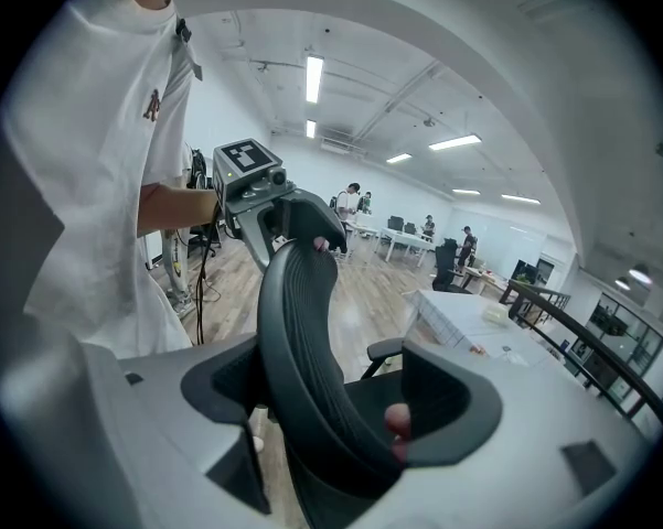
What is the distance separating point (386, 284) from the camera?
9.185 feet

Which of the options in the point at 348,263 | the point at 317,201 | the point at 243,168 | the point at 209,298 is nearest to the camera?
the point at 243,168

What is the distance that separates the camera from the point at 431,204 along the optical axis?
18.745 ft

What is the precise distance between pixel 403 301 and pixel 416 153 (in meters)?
5.163

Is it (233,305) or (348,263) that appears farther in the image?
(348,263)

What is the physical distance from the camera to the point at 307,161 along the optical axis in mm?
4972

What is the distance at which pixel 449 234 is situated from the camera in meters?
5.819

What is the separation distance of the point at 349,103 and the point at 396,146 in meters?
2.553

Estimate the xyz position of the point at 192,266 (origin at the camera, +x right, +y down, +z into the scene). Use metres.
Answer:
(-1.884, 0.040, 1.886)

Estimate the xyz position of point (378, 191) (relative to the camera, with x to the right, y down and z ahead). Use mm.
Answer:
(1683, -2609, 5451)

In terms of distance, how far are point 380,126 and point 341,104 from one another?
4.490ft

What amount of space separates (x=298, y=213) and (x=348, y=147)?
19.302 feet

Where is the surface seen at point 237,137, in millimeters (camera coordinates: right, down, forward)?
(-2147, -2847, 2884)

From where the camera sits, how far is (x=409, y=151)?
4.610 m

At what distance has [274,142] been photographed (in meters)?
4.653

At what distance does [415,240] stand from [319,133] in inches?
174.30

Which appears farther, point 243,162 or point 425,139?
point 425,139

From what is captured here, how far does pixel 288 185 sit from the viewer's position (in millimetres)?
226

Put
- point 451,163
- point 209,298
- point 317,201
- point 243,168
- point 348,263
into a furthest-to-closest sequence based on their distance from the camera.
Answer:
point 451,163, point 348,263, point 209,298, point 317,201, point 243,168

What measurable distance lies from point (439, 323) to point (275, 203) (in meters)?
1.032

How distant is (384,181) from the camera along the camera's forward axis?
17.542 ft

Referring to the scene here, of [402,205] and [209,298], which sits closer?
[209,298]

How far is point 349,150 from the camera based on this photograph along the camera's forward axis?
4.762 m
